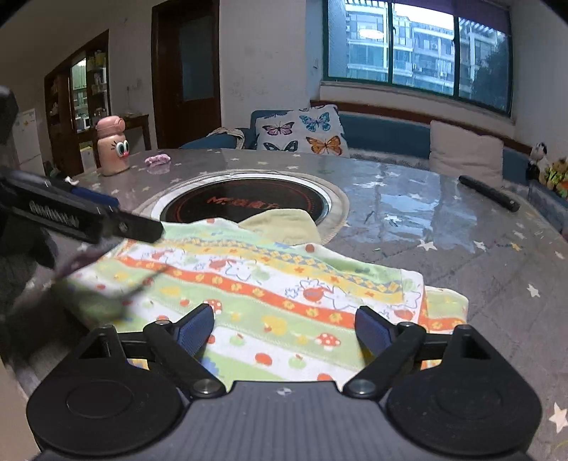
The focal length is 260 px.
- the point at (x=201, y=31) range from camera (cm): 192
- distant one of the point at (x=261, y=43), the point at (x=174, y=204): point at (x=261, y=43)
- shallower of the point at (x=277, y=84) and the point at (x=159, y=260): point at (x=159, y=260)
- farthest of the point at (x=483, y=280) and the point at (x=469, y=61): point at (x=469, y=61)
